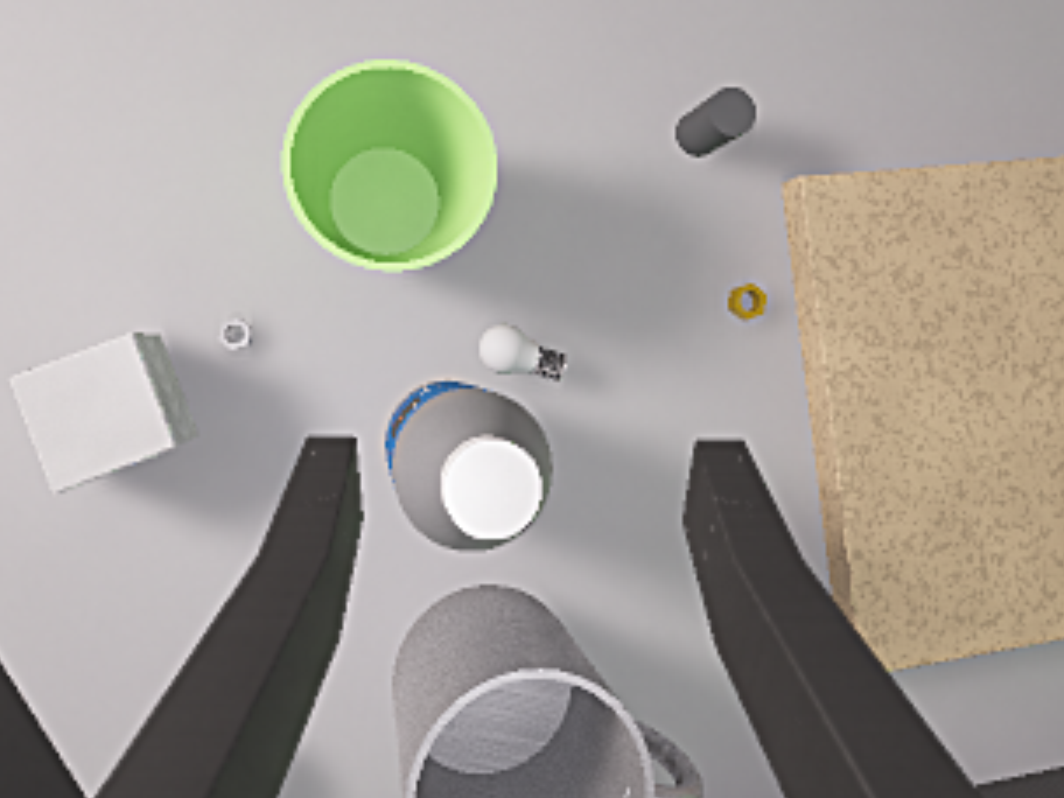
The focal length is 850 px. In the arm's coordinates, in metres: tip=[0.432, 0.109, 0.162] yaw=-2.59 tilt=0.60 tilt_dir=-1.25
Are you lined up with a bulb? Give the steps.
Bulb: pixel (519, 355)
Going straight down, the gripper lands at: (452, 425)
Error right in the image ≈ 0.041 m
Error up in the image ≈ 0.024 m
Image right, in the arm's axes = (cos(yaw), sin(yaw)) = (cos(-2.59), sin(-2.59)) = (-0.852, -0.524)
Image up, in the arm's axes = (-sin(yaw), cos(yaw)) = (0.524, -0.852)
Move = error right × image right + error up × image up = 0.041 × (-0.852, -0.524) + 0.024 × (0.524, -0.852) = (-0.022, -0.042) m
New position = tip + move = (0.432, 0.109) + (-0.022, -0.042) = (0.410, 0.067) m
Distance to move = √((-0.022)² + (-0.042)²) = 0.047 m
Lined up (within 0.02 m)? 0.047 ≥ 0.02, so no
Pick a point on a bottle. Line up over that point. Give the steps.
Bottle: pixel (474, 474)
Going straight down, the gripper lands at: (452, 425)
Error right in the image ≈ 0.004 m
Error up in the image ≈ -0.012 m
Image right, in the arm's axes = (cos(yaw), sin(yaw)) = (cos(-2.59), sin(-2.59)) = (-0.852, -0.524)
Image up, in the arm's axes = (-sin(yaw), cos(yaw)) = (0.524, -0.852)
Move = error right × image right + error up × image up = 0.004 × (-0.852, -0.524) + (-0.012) × (0.524, -0.852) = (-0.010, 0.008) m
New position = tip + move = (0.432, 0.109) + (-0.010, 0.008) = (0.422, 0.117) m
Distance to move = √((-0.010)² + 0.008²) = 0.013 m
Lined up to begin with (within 0.02 m)? 0.013 < 0.02, so yes
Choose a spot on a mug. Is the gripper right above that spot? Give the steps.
Mug: pixel (523, 764)
Going straight down, the gripper lands at: (452, 425)
Error right in the image ≈ 0.047 m
Error up in the image ≈ -0.164 m
Image right, in the arm's axes = (cos(yaw), sin(yaw)) = (cos(-2.59), sin(-2.59)) = (-0.852, -0.524)
Image up, in the arm's axes = (-sin(yaw), cos(yaw)) = (0.524, -0.852)
Move = error right × image right + error up × image up = 0.047 × (-0.852, -0.524) + (-0.164) × (0.524, -0.852) = (-0.126, 0.115) m
New position = tip + move = (0.432, 0.109) + (-0.126, 0.115) = (0.306, 0.224) m
Distance to move = √((-0.126)² + 0.115²) = 0.171 m
Lined up (within 0.02 m)? 0.171 ≥ 0.02, so no
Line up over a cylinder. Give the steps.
Cylinder: pixel (715, 120)
Going straight down, the gripper lands at: (452, 425)
Error right in the image ≈ 0.127 m
Error up in the image ≈ 0.132 m
Image right, in the arm's axes = (cos(yaw), sin(yaw)) = (cos(-2.59), sin(-2.59)) = (-0.852, -0.524)
Image up, in the arm's axes = (-sin(yaw), cos(yaw)) = (0.524, -0.852)
Move = error right × image right + error up × image up = 0.127 × (-0.852, -0.524) + 0.132 × (0.524, -0.852) = (-0.039, -0.179) m
New position = tip + move = (0.432, 0.109) + (-0.039, -0.179) = (0.393, -0.070) m
Distance to move = √((-0.039)² + (-0.179)²) = 0.183 m
Lined up to begin with (within 0.02 m)? 0.183 ≥ 0.02, so no
